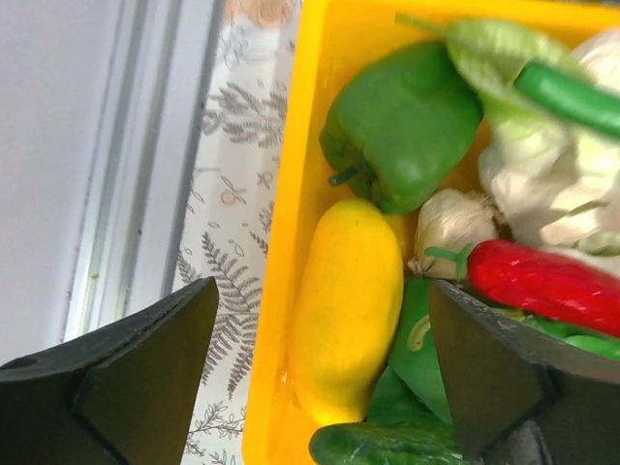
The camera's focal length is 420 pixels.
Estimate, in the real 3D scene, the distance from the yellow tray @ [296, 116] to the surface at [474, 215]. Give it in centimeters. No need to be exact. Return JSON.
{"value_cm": 10}
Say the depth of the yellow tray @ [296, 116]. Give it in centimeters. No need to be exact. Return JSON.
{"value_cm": 20}
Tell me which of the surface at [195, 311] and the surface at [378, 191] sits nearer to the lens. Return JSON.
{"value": "surface at [195, 311]"}
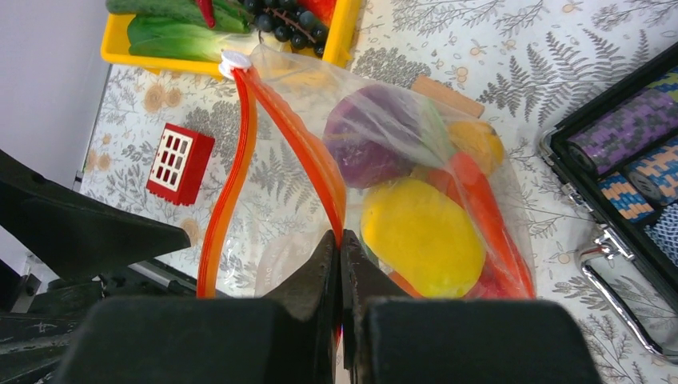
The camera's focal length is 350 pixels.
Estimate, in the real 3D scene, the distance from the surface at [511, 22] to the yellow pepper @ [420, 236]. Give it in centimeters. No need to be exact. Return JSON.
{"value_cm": 27}
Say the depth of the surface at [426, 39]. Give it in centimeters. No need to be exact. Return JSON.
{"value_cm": 38}
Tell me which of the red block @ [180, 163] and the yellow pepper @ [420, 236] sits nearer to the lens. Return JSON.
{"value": "yellow pepper"}
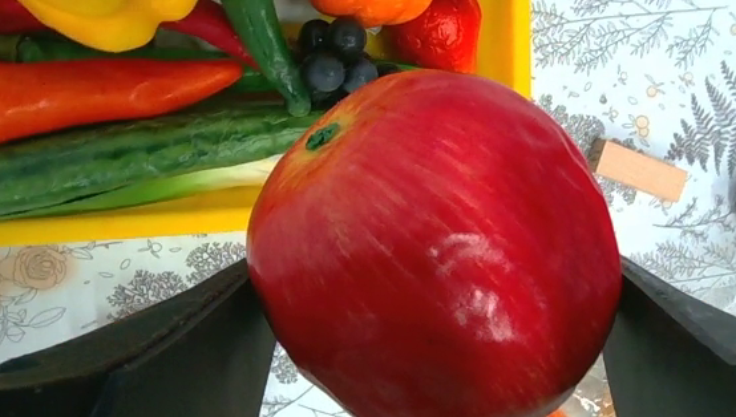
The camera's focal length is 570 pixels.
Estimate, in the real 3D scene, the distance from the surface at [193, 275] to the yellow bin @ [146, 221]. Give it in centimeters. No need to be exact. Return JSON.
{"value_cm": 8}
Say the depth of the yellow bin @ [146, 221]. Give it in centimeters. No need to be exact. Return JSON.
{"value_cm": 30}
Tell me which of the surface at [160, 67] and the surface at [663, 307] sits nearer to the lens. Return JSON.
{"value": "surface at [663, 307]"}
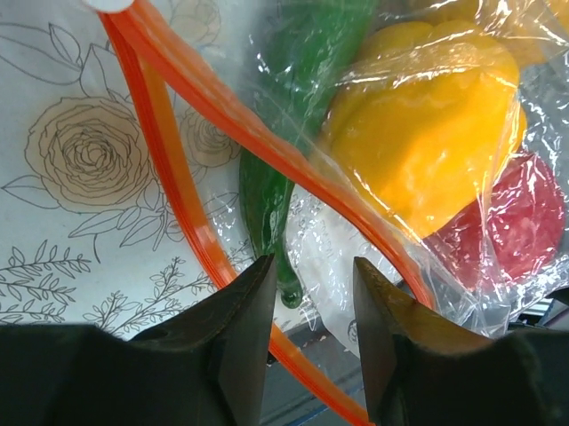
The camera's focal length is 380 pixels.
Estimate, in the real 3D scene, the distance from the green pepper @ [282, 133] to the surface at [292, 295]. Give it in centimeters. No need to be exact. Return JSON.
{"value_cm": 8}
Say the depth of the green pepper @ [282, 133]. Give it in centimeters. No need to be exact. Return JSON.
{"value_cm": 14}
